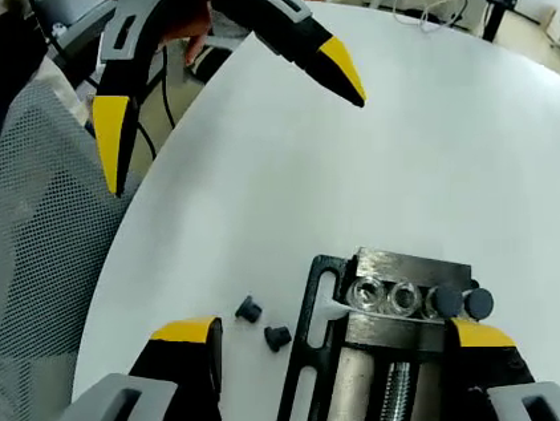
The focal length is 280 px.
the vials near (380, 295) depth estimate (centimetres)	14.5
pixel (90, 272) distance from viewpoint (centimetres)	23.5
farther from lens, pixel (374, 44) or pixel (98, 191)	pixel (374, 44)
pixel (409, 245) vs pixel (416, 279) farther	pixel (409, 245)
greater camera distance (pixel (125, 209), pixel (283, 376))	pixel (125, 209)
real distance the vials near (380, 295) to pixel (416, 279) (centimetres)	2.7
